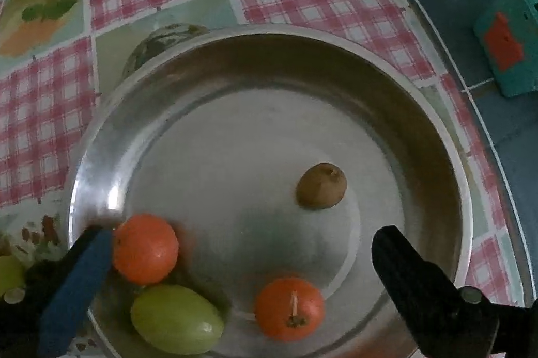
Would you say the small brown kiwi-like fruit located at (x=323, y=185) is wider than 0.06 m? no
From where this photo was taken, how far away is the small brown kiwi-like fruit located at (x=323, y=185)? 0.161 m
Let me know the depth of the round stainless-steel bowl. 0.198 m
